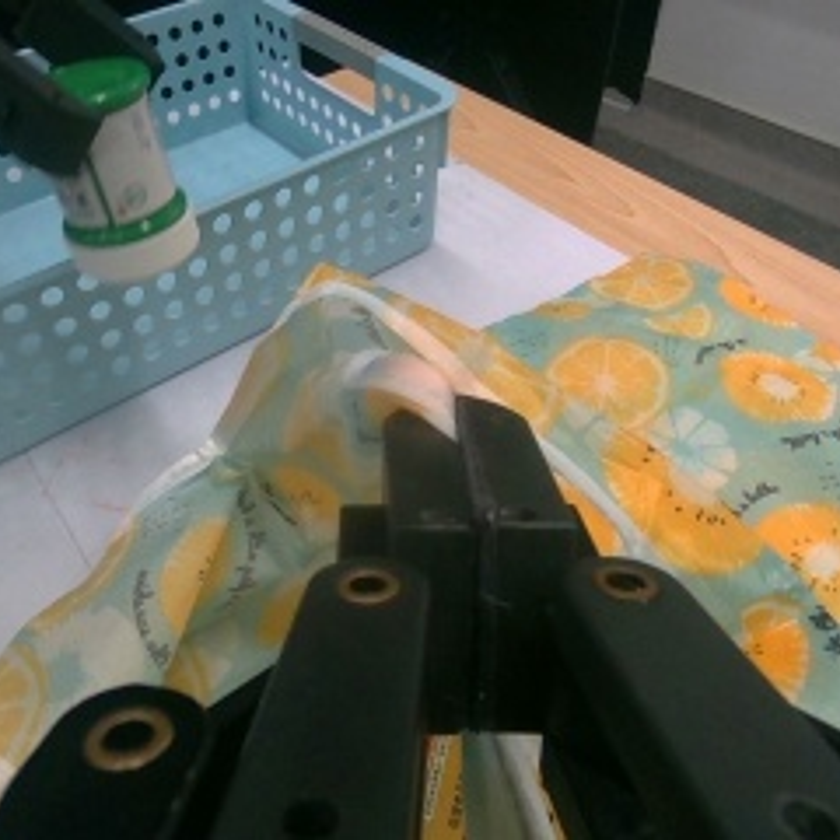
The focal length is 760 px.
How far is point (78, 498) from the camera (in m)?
0.311
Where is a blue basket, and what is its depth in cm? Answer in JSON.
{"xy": [40, 337], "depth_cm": 29.5}
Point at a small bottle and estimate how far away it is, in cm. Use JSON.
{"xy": [131, 232], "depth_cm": 22.1}
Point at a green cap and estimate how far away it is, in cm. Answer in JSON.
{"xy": [106, 82], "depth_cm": 21.1}
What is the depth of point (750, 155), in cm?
163.8
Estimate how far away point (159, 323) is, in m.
0.327
